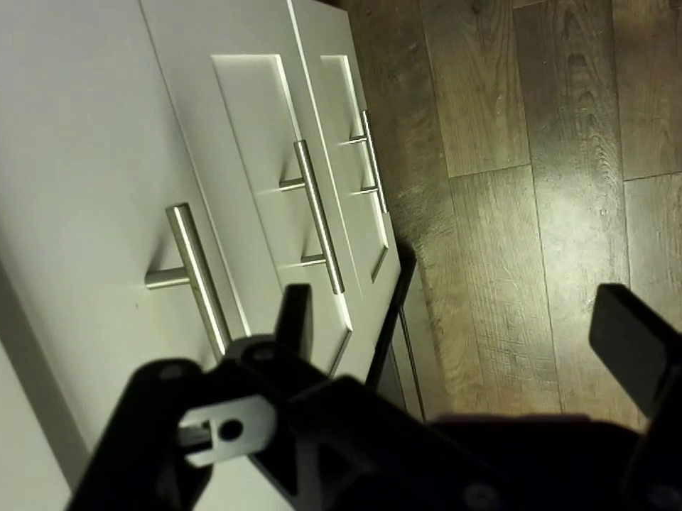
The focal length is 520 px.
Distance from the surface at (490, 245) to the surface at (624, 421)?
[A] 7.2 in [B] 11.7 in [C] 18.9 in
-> [C] 18.9 in
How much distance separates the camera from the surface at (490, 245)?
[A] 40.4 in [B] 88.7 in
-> [A] 40.4 in
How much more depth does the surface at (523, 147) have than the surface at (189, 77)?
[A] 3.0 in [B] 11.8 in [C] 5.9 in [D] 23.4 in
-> [D] 23.4 in
